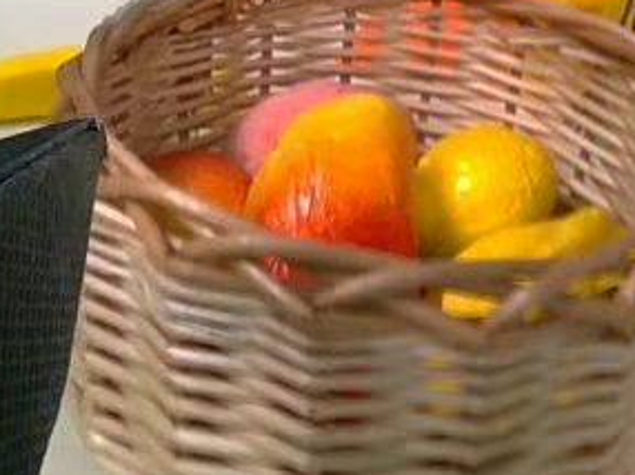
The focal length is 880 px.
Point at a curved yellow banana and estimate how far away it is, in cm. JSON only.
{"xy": [16, 87], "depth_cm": 41.3}
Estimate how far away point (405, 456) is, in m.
0.188
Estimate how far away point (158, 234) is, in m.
0.194
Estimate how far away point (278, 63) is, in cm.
34.2
